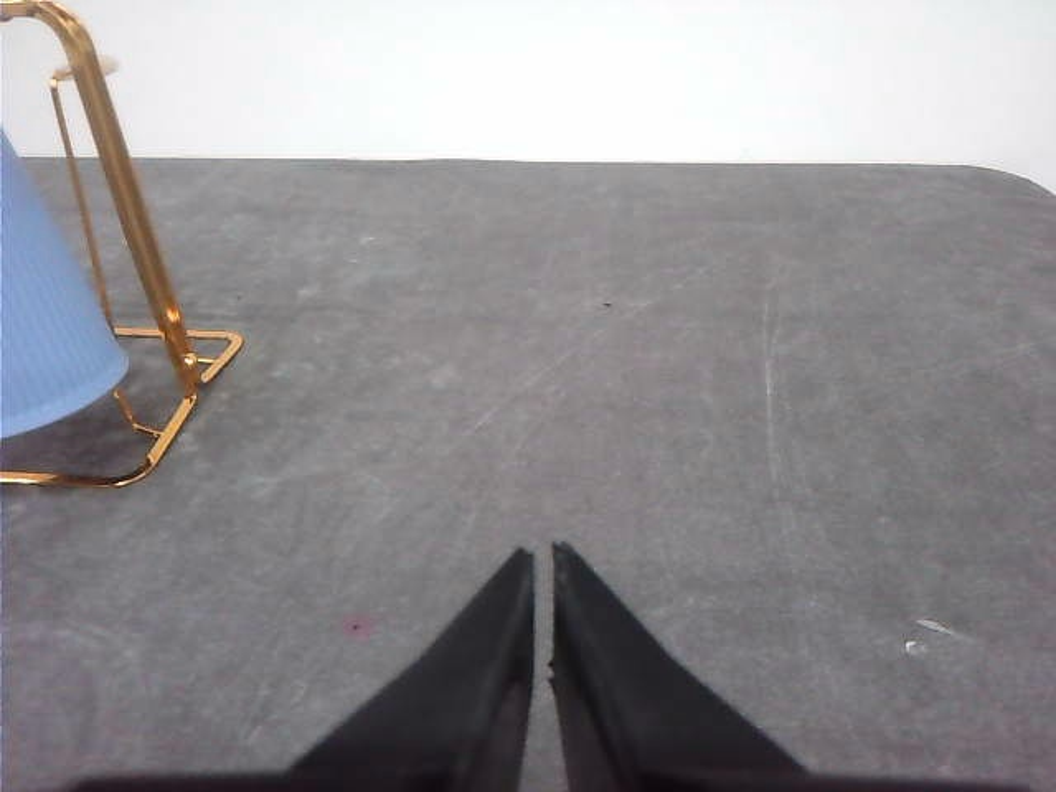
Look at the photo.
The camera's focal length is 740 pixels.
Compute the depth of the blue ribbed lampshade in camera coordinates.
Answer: 27.5 centimetres
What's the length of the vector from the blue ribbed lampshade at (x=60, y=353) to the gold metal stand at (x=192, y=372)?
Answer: 8.2 centimetres
